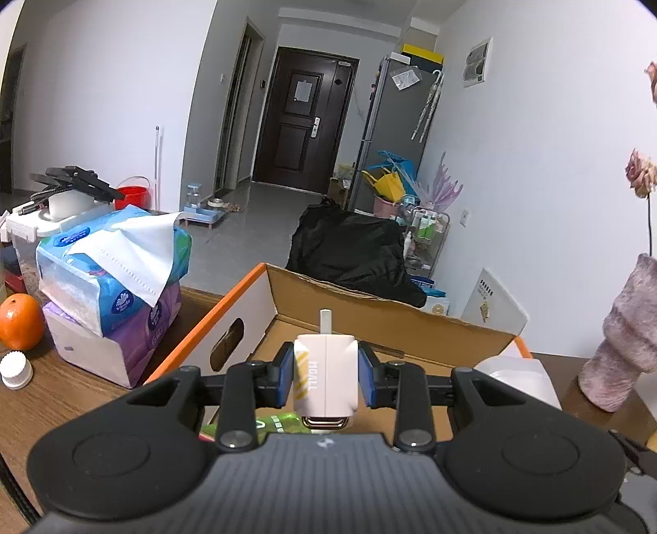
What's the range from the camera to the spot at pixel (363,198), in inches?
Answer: Its depth is about 108.9 in.
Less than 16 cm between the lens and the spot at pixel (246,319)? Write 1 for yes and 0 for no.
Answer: 0
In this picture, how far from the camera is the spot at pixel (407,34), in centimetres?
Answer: Maybe 266.2 cm.
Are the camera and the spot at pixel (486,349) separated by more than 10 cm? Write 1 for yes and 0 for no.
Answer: 1
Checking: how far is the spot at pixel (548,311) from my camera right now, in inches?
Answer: Roughly 32.2 in from the viewpoint.
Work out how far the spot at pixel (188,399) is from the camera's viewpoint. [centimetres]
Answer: 7.6 cm from the camera.
